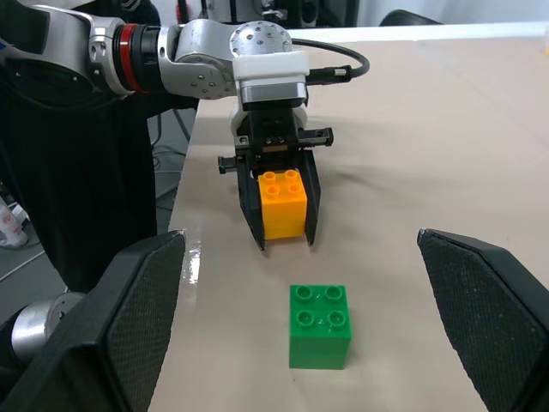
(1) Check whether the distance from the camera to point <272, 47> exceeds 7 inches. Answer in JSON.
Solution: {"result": true}
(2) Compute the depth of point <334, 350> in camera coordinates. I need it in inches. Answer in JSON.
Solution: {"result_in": 6.6}
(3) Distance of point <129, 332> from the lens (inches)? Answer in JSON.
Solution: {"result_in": 2.5}
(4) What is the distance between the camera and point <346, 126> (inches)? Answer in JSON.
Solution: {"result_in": 15.0}
